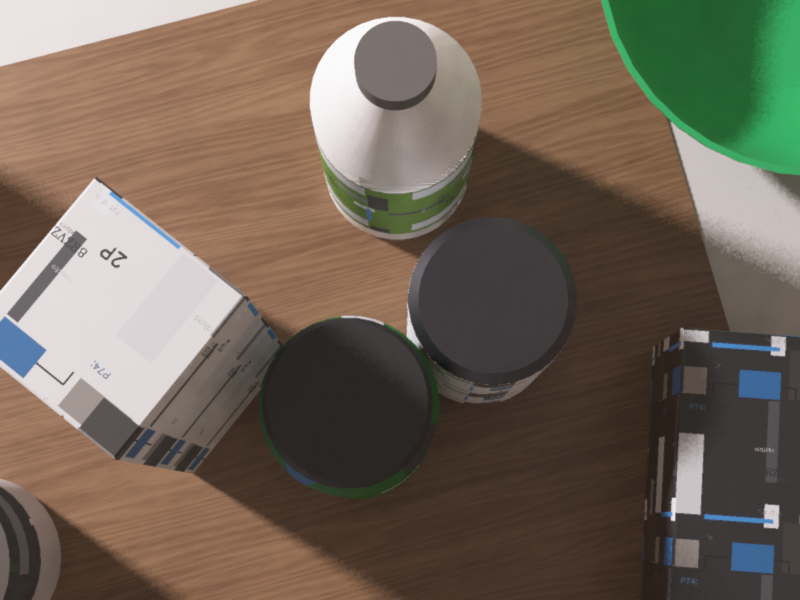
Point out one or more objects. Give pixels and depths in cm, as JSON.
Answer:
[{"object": "bottle", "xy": [396, 125], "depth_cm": 57.9}, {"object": "box", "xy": [132, 335], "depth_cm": 52.4}]

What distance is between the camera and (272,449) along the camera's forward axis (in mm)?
593

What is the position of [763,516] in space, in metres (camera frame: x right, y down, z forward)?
(0.148, 0.088, 0.632)

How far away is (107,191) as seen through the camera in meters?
0.53

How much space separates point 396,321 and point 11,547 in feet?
0.67

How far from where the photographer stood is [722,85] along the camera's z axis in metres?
0.73

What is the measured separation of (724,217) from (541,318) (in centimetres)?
17.0

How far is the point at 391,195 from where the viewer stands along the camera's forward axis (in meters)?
0.63

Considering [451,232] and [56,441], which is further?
[56,441]

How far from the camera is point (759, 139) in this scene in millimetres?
710

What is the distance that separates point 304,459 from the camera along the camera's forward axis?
22.56 inches

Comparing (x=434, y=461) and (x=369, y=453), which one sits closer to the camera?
(x=369, y=453)

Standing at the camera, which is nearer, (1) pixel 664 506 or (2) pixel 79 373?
(2) pixel 79 373

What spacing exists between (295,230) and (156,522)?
149 mm

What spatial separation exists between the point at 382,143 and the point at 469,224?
1.91 inches

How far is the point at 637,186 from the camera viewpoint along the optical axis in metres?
0.73

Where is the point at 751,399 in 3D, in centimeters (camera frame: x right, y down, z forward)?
(14.5, 4.1, 63.9)

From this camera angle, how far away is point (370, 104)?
575 mm
